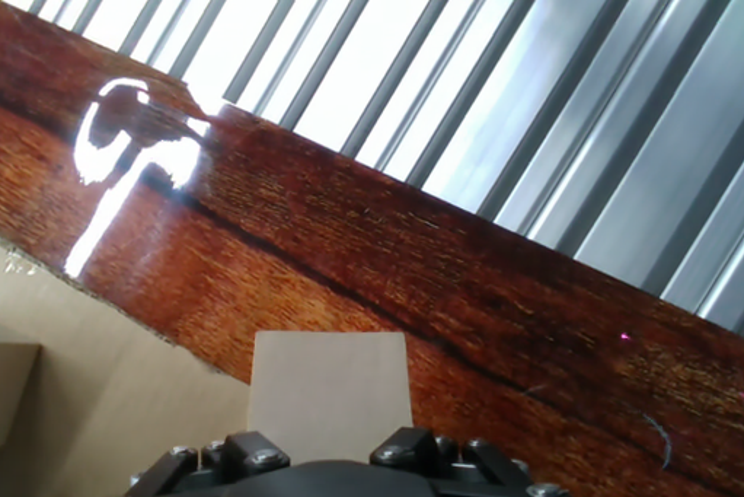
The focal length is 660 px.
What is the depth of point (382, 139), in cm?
34.4
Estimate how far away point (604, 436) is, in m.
0.291
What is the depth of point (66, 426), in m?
0.366
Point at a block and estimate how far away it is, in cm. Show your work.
Position in the image: (331, 394)
Edge pixels: (251, 396), (410, 398)
Size in the image = sqrt((410 - 251)^2 + (398 - 396)^2) = 159 px
Real size: about 5.3 cm
Depth = focal length * real size / size in the image = 660 * 5.3 / 159 = 22.0 cm
